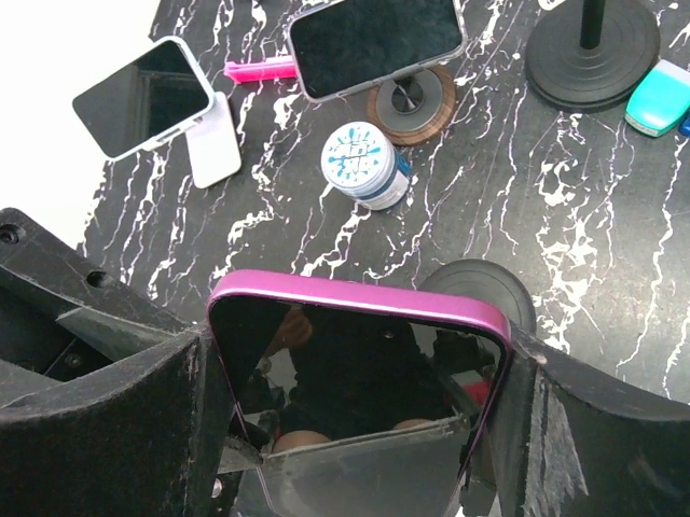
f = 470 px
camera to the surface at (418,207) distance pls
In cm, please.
45.5 cm
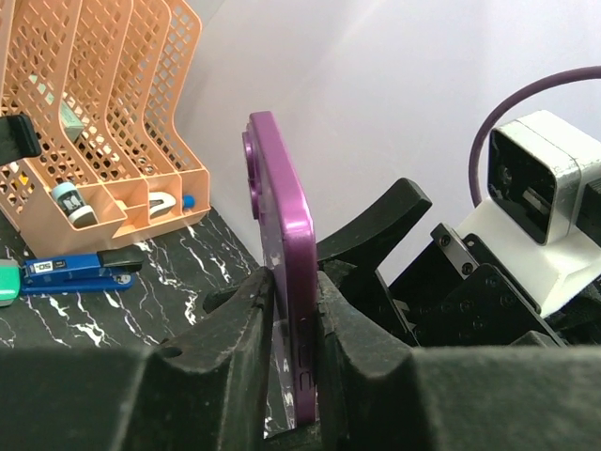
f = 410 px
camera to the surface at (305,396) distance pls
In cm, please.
12.6 cm
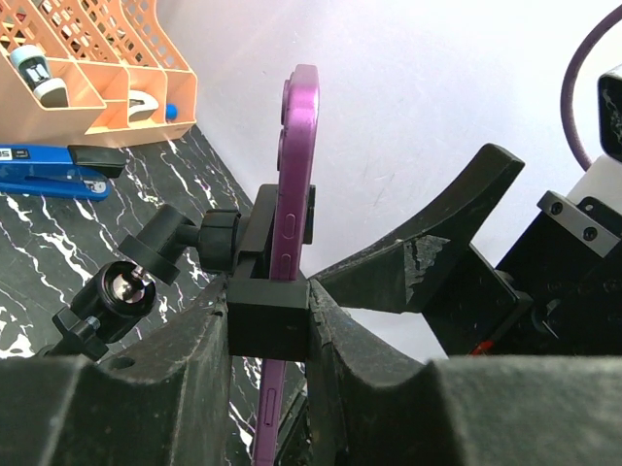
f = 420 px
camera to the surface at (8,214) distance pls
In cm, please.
37.5 cm
